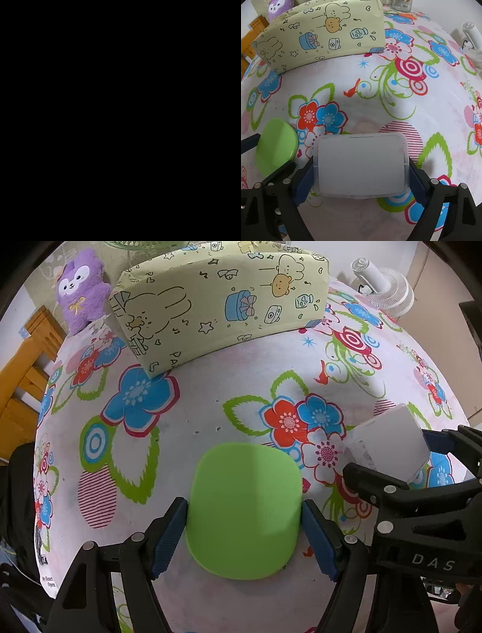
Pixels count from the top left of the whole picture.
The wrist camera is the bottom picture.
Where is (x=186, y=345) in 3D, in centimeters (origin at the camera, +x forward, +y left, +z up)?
(13.7, 4.9, 9.2)

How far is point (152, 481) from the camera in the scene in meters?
0.126

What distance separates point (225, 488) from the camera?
0.114 metres

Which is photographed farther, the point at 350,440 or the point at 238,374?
the point at 238,374

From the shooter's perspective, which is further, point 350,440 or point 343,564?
point 350,440

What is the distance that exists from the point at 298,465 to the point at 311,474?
0.015m

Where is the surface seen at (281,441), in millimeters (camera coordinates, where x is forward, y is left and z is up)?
(134, -29, 7)

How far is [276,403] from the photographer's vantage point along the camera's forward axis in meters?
0.144

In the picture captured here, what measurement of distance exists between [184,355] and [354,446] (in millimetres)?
157

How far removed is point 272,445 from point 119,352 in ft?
0.745

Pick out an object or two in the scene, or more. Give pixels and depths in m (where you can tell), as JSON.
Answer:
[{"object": "pale green cartoon-print storage box", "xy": [217, 304], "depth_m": 0.111}, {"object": "flat green rounded lid", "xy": [244, 509], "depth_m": 0.110}, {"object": "purple plush toy", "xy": [82, 286]}, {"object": "wooden chair", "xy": [27, 361]}, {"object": "flowered tablecloth", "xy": [181, 410], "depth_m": 0.144}]

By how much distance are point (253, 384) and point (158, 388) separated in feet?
0.286

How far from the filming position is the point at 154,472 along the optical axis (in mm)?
128

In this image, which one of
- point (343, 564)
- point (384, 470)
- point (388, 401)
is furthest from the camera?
point (388, 401)

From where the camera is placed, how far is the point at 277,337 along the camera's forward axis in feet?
0.558

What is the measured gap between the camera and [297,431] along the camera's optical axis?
0.136 meters

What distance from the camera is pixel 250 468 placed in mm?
119

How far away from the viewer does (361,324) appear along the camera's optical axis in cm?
19.1
